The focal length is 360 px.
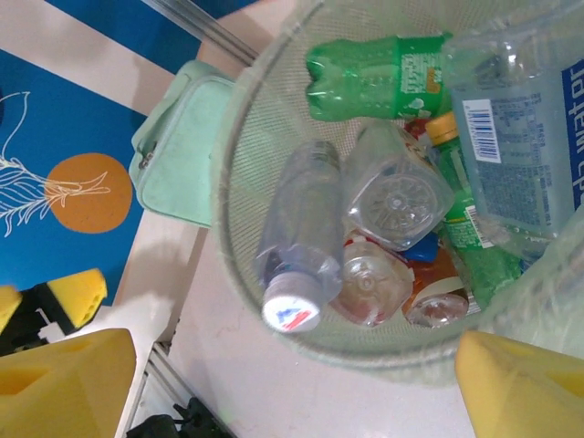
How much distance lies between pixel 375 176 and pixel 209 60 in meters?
0.721

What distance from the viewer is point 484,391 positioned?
8.2cm

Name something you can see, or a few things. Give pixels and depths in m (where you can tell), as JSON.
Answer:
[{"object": "large blue-labelled bottle", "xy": [520, 155], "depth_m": 0.164}, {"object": "clear bottle", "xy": [297, 237]}, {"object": "green bottle", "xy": [374, 77], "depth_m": 0.253}]

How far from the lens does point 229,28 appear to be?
797mm

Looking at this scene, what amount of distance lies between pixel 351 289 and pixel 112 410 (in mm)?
193

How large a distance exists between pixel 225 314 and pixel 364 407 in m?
0.333

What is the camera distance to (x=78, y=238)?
709 millimetres

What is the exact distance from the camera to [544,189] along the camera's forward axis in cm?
16.6

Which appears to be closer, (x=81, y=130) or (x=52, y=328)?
(x=52, y=328)

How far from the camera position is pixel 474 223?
0.795ft

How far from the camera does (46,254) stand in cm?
67.7

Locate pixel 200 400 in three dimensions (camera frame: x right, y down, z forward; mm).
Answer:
(-173, 349, 686)

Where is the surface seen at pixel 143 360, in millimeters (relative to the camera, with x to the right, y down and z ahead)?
(-351, 340, 853)

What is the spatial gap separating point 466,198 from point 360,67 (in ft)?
0.384

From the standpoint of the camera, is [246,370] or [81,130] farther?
[81,130]

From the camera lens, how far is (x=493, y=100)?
0.528ft

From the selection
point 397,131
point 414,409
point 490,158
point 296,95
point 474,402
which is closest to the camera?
point 474,402

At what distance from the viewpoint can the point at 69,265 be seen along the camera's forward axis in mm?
707
